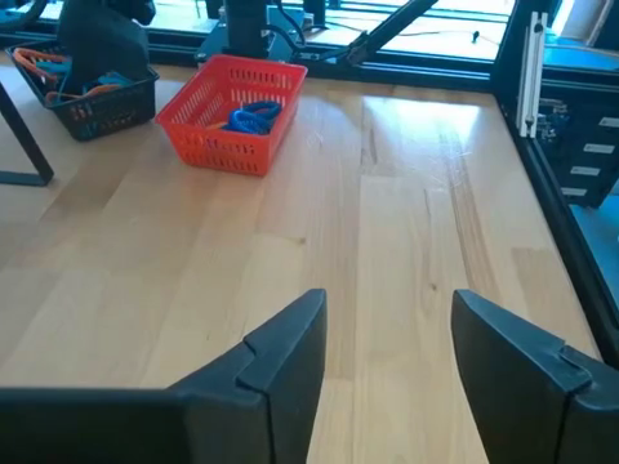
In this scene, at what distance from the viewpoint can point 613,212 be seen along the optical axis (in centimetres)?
162.1

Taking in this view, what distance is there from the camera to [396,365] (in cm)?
29.8

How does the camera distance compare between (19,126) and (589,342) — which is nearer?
(589,342)

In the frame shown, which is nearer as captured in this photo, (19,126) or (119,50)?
(19,126)

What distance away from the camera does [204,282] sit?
348 mm

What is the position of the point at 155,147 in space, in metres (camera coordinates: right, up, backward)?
(-0.167, 0.093, -0.476)

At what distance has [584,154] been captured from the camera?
617 millimetres

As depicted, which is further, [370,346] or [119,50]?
[119,50]

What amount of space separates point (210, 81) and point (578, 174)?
1.895ft

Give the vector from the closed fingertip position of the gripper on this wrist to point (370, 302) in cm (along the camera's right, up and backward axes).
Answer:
(3.0, -3.7, -22.9)

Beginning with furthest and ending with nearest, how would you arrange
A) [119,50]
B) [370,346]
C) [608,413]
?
[119,50] → [370,346] → [608,413]

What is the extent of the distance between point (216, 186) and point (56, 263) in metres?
0.152

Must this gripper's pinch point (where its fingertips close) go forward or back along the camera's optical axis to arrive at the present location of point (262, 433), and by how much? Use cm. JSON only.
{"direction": "back", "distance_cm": 5.2}

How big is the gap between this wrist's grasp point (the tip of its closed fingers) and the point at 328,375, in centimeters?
20.2

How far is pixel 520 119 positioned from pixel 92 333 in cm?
52.0

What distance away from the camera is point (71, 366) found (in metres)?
0.299

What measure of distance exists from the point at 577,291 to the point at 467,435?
17.7 cm

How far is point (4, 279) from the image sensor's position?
35.1 cm

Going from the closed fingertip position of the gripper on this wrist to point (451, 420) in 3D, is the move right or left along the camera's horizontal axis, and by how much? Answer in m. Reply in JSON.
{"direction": "right", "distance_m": 0.075}

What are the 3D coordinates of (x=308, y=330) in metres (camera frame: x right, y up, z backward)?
(0.000, -0.019, -0.080)

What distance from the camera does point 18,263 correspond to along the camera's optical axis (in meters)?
0.361

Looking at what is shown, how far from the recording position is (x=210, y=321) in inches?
12.73

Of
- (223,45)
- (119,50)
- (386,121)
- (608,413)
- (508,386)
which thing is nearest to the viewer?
(608,413)

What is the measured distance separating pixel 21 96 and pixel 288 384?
24.37 inches

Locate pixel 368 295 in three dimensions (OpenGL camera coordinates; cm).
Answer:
(4.9, -5.3, -34.0)

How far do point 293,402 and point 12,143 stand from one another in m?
0.525

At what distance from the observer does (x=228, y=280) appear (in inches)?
13.80
